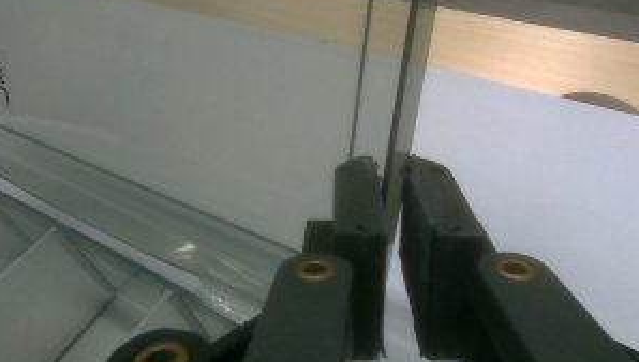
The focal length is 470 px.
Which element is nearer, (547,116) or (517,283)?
(517,283)

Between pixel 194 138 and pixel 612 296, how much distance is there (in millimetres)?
142

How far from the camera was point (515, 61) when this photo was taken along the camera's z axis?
271 mm

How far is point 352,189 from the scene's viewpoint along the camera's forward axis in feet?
0.292

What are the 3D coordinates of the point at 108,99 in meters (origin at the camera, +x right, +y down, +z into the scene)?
(-0.067, -0.026, 0.151)

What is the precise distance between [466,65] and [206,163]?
193 millimetres

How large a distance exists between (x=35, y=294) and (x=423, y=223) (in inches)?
4.89

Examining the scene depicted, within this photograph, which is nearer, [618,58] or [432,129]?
[432,129]

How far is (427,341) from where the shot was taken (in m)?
0.078

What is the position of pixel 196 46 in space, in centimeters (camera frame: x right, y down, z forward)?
(-3.2, -3.5, 12.3)

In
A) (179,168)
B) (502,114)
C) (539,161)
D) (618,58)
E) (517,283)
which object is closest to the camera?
(517,283)

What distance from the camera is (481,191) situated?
18.4 cm

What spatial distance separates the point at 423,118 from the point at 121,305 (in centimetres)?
14.8

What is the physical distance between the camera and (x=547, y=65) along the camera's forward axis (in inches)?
10.43

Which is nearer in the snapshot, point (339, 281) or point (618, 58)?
point (339, 281)

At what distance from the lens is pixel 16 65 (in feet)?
0.552

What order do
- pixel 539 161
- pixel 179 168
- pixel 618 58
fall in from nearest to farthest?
pixel 179 168, pixel 539 161, pixel 618 58

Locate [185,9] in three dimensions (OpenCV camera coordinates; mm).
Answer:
(-34, -44, 120)

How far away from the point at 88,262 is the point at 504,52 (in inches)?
9.81

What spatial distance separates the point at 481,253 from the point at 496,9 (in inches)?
64.72

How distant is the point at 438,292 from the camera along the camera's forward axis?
77 millimetres

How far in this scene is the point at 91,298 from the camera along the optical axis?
6.43 inches

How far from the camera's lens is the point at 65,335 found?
160mm
